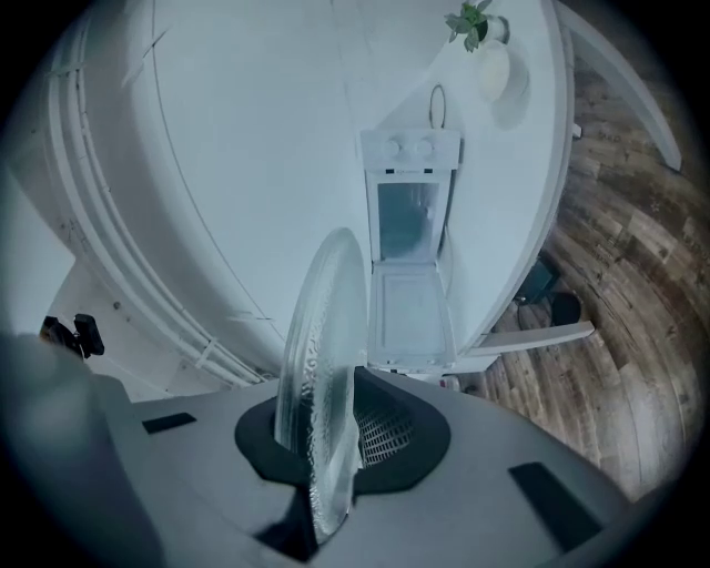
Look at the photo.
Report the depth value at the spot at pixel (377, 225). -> 20.7 in.
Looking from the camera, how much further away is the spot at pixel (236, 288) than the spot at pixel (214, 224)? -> 18.0 in.
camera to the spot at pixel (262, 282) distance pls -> 49.1 in.
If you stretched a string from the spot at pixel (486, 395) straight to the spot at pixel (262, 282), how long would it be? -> 83.7 in.
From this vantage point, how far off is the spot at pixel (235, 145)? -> 22.9 in.
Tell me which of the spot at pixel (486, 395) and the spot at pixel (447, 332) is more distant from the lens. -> The spot at pixel (486, 395).
